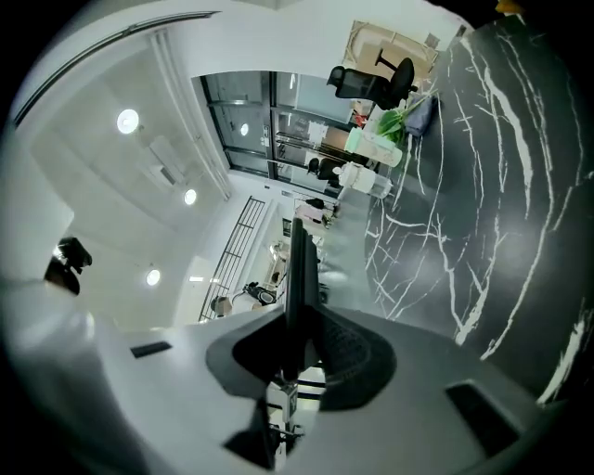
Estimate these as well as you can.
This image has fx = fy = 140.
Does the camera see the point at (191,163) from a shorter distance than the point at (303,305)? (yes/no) no
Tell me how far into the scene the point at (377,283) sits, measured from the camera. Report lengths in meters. ~0.36 metres
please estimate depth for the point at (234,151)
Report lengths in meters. ~3.97 metres
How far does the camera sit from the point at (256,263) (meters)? ~4.75 metres
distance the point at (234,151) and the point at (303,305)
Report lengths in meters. ~5.28 metres
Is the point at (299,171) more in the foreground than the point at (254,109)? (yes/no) no
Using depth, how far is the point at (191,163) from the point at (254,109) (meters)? ~2.59 metres
